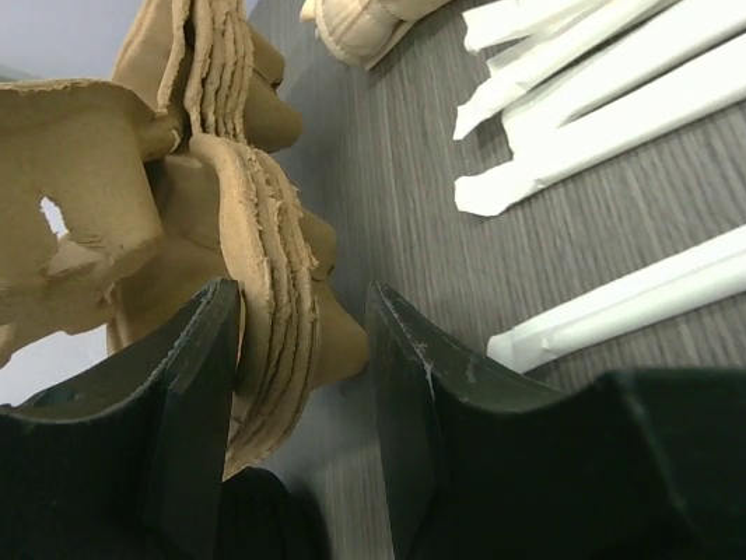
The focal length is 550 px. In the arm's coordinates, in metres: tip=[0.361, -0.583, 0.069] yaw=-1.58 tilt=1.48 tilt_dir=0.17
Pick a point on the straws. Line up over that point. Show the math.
Straws: pixel (620, 123)
Where the gripper would land: (310, 295)
Gap right in the picture: about 0.071 m
Gap up in the picture: about 0.024 m
Picture right, in the arm's axes = (cos(yaw), sin(yaw)) = (cos(-1.58), sin(-1.58)) = (-0.009, -1.000)
Picture up, in the arm's axes = (-sin(yaw), cos(yaw)) = (1.000, -0.009)
Move = gap right * picture right + gap up * picture up = 0.071 * (-0.009, -1.000) + 0.024 * (1.000, -0.009) = (0.023, -0.071) m
New position = tip + move = (0.361, -0.583) + (0.023, -0.071) = (0.384, -0.654) m
Distance to move = sqrt(0.023^2 + (-0.071)^2) = 0.075 m
Lined up before moving (within 0.02 m)? 0.075 >= 0.02, so no
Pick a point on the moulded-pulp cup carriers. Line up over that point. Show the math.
Moulded-pulp cup carriers: pixel (237, 224)
Where the gripper would land: (310, 295)
Gap right in the picture: about 0.004 m
Gap up in the picture: about 0.014 m
Picture right, in the arm's axes = (cos(yaw), sin(yaw)) = (cos(-1.58), sin(-1.58)) = (-0.009, -1.000)
Picture up, in the arm's axes = (-sin(yaw), cos(yaw)) = (1.000, -0.009)
Move = gap right * picture right + gap up * picture up = 0.004 * (-0.009, -1.000) + 0.014 * (1.000, -0.009) = (0.014, -0.004) m
New position = tip + move = (0.361, -0.583) + (0.014, -0.004) = (0.375, -0.587) m
Distance to move = sqrt(0.014^2 + (-0.004)^2) = 0.015 m
Lined up before moving (within 0.02 m)? 0.015 < 0.02, so yes
